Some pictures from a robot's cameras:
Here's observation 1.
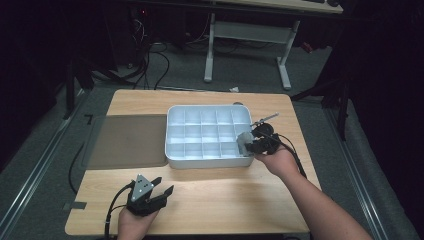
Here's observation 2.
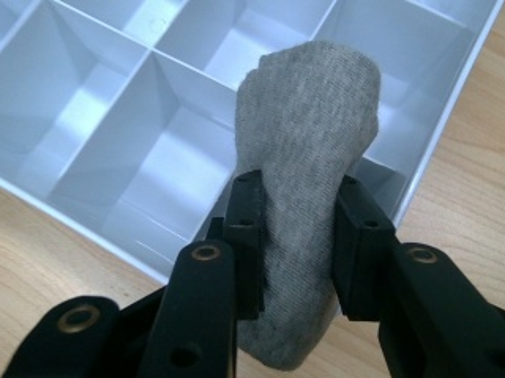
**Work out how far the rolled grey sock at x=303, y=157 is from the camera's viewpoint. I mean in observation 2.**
86 mm.

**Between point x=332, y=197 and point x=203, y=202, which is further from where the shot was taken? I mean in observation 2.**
Point x=203, y=202.

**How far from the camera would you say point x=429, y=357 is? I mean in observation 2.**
50 mm.

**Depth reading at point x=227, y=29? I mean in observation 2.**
215 mm.

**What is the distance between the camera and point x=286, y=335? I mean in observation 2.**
89 mm.

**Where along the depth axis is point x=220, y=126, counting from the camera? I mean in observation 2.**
203 mm.

